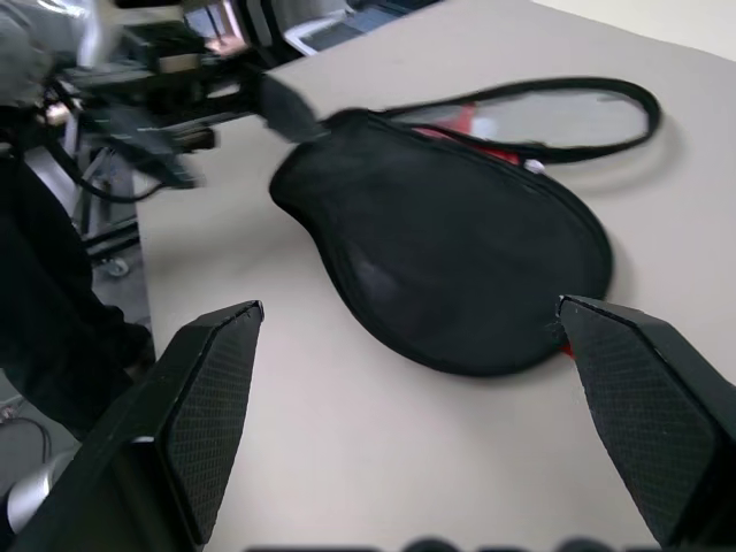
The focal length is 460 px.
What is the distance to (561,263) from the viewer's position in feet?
0.991

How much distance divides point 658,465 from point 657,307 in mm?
250

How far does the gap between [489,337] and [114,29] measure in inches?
11.09

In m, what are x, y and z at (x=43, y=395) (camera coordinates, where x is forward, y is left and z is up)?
(0.916, 0.667, -0.245)

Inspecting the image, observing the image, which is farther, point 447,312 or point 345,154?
point 345,154

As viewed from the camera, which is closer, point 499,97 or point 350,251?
point 350,251

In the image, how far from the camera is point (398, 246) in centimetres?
34.1

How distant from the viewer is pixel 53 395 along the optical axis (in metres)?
0.923

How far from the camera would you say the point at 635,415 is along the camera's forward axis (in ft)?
0.248

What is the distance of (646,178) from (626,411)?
0.345 metres

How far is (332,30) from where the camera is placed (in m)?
1.176

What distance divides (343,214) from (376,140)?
92 millimetres

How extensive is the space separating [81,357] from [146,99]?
2.929 feet

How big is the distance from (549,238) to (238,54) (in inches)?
9.35

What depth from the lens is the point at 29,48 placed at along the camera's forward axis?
29.6 cm

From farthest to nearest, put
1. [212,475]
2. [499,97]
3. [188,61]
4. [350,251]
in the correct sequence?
[499,97] → [350,251] → [188,61] → [212,475]

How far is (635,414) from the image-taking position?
7.6cm

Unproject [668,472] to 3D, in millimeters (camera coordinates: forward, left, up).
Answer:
(67, -45, -29)

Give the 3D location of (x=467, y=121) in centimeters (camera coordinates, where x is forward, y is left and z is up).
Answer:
(46.0, -10.3, 15.8)

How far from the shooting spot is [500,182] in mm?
361

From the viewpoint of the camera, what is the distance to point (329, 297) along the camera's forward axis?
1.106 ft

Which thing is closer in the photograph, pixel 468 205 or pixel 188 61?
pixel 188 61

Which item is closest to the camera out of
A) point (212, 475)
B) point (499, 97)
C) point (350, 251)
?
point (212, 475)
